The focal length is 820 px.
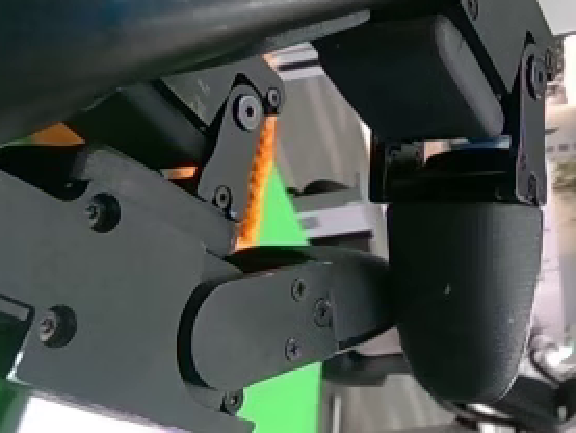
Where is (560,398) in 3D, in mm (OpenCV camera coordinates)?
(747, 503, 2150)

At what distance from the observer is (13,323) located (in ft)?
0.281

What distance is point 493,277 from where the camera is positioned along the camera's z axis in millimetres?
122

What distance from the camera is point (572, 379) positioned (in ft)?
7.163

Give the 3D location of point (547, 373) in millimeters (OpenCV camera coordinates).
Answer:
(791, 482, 2392)

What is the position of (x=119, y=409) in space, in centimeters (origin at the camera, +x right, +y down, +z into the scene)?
(-1.8, 2.1, 9.3)

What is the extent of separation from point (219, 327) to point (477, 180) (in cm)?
5.2

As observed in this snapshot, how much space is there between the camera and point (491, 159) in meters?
0.129

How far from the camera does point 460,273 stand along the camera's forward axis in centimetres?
12.4

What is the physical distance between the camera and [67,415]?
1.418 feet

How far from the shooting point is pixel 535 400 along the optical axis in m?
2.146

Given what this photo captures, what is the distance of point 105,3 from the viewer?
66mm

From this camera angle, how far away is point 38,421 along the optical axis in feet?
1.328
